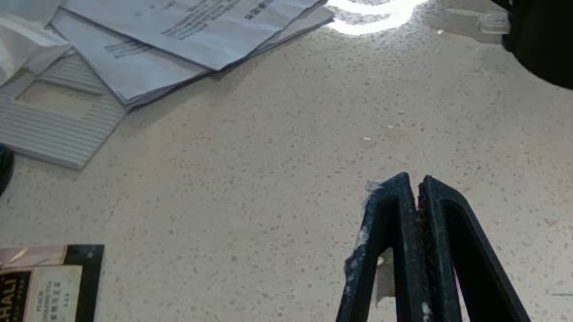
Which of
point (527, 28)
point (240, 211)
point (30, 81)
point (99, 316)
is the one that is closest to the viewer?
point (99, 316)

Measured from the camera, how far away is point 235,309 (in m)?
0.399

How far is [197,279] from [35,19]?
13.40 inches

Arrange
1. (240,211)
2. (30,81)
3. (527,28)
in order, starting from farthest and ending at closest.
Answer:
(30,81)
(527,28)
(240,211)

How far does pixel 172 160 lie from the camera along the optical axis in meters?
0.497

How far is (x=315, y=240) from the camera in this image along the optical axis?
16.87 inches

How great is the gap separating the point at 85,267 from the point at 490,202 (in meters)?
0.285

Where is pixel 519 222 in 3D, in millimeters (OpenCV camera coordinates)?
(163, 42, 421)

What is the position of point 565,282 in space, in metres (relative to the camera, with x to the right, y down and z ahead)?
(0.181, 0.078, 0.383)

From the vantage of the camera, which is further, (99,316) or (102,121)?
(102,121)

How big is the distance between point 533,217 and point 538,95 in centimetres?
13.2

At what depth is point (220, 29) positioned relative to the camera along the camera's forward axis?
23.57 inches

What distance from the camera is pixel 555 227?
1.362 ft

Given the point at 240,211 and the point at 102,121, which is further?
the point at 102,121

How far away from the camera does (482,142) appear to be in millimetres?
478

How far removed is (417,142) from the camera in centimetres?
48.5

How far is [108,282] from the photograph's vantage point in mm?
425

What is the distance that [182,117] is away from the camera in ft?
1.737

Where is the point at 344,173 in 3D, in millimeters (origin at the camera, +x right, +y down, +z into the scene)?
(44, 10, 469)

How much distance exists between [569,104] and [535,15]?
78 mm

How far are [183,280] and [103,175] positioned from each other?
0.122 m

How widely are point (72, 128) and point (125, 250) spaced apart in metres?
0.133

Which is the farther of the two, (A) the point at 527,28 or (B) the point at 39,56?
(B) the point at 39,56
